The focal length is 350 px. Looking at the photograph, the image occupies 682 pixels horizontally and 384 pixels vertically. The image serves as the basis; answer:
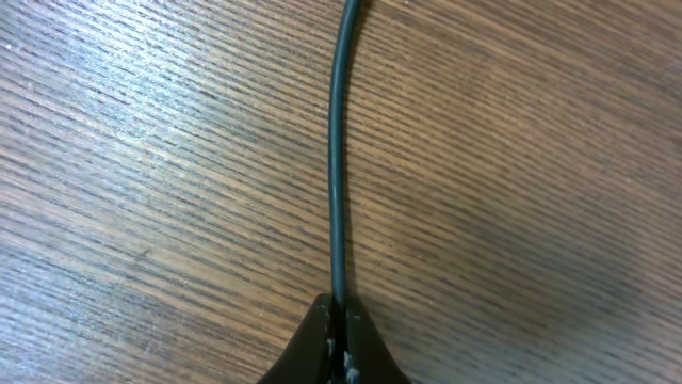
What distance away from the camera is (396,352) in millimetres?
106

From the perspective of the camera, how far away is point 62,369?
0.327 feet

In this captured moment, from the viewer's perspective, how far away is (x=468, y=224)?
0.350 feet

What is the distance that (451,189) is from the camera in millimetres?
106

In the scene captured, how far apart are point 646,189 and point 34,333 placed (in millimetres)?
192

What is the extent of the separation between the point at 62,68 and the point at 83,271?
5.9 centimetres

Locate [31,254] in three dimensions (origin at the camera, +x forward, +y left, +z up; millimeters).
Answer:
(99, 90, -18)

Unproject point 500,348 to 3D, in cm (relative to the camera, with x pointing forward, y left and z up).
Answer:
(10.8, -5.0, -4.9)

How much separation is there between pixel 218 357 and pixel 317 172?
0.205 ft

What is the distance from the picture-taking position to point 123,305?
0.10 metres

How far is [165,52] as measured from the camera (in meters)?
0.10

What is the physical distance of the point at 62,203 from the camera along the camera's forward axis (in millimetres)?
99

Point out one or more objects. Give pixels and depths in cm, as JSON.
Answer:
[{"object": "worktop", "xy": [554, 127], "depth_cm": 10.8}]

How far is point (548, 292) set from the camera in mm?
109
